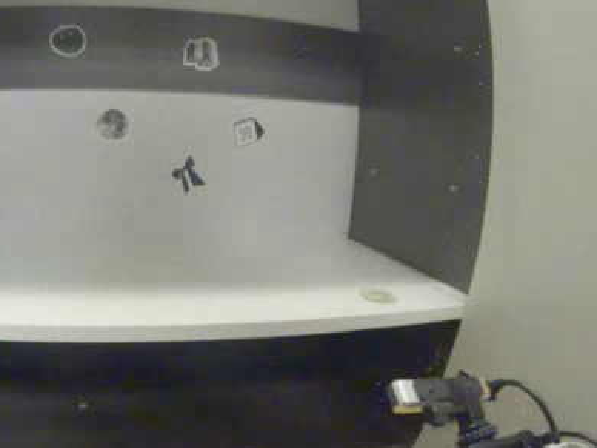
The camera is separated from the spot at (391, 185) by 62.0 centimeters.
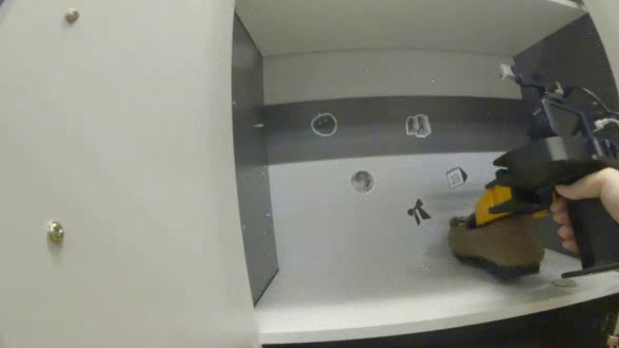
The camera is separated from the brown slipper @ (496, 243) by 38.3 centimeters.
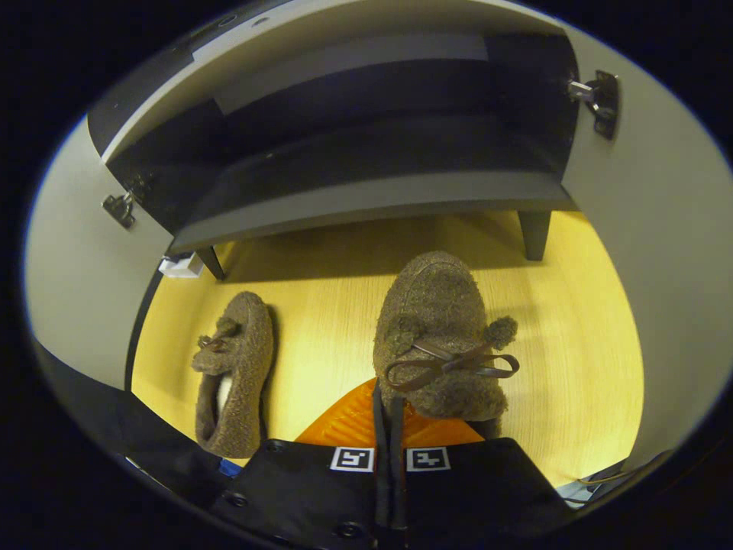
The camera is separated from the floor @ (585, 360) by 16.3 centimeters.
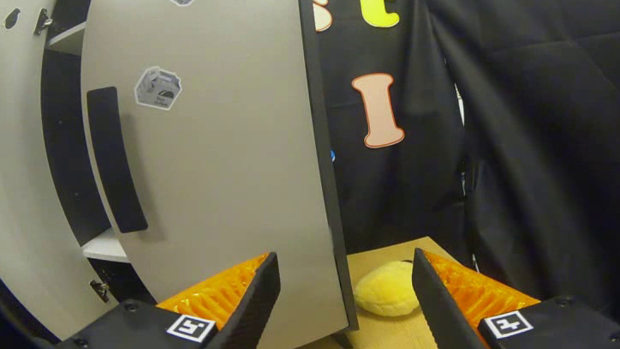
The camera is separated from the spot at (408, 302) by 53.3 centimeters.
